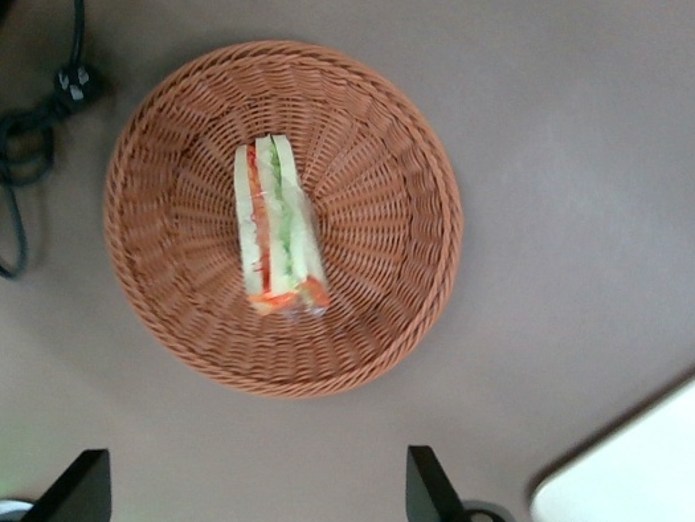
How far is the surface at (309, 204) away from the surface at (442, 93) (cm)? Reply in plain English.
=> My estimate is 14.6 cm.
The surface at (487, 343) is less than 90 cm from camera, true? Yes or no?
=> Yes.
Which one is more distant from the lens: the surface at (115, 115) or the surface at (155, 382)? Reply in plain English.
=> My answer is the surface at (155, 382).
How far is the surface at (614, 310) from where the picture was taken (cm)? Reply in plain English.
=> 46.5 cm from the camera.
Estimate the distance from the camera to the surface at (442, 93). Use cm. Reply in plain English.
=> The camera is 42.4 cm from the surface at (442, 93).
